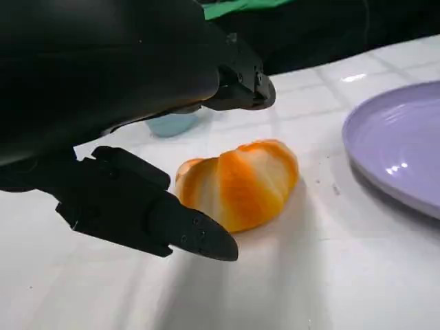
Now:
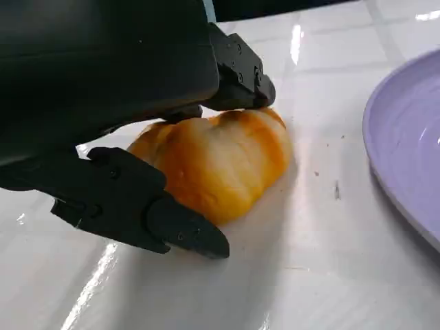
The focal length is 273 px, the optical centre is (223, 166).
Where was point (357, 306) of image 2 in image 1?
[371, 251]
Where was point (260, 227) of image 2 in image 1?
[291, 220]
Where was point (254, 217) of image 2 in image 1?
[284, 215]
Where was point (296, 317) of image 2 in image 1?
[336, 266]
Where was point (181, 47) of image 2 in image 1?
on the gripper
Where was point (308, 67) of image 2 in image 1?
[287, 115]
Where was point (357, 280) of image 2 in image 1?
[366, 237]
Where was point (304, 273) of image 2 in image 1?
[332, 240]
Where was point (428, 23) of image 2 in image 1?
[357, 83]
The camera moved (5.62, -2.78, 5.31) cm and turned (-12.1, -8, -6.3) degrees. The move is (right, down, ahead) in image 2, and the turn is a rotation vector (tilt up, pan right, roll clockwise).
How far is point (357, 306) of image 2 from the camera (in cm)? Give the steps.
In image 1: (371, 251)
Lens distortion: small
With the camera's turn undone = (371, 251) rotated by (12.1, 8, 6.3) degrees = (408, 214)
Parallax in y = 214 - 306 = -92 px
Pixels from centre = 214 - 166 = 48 px
Depth = (focal length × move down - pixels from centre × move ahead) / parallax = (273 × (-2.78) - 48 × 5.31) / (-92) = (-758.94 - 254.88) / (-92) = -1013.82 / (-92) = 11.0 cm
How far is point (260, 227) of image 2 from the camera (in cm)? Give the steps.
In image 1: (291, 220)
Lens distortion: small
With the camera's turn undone = (291, 220) rotated by (12.1, 8, 6.3) degrees = (328, 172)
Parallax in x = 328 - 260 = 68 px
Pixels from centre = 328 - 223 = 105 px
Depth = (focal length × move right - pixels from centre × move ahead) / parallax = (273 × 5.62 - 105 × 5.31) / 68 = (1534.26 - 557.55) / 68 = 976.71 / 68 = 14.4 cm
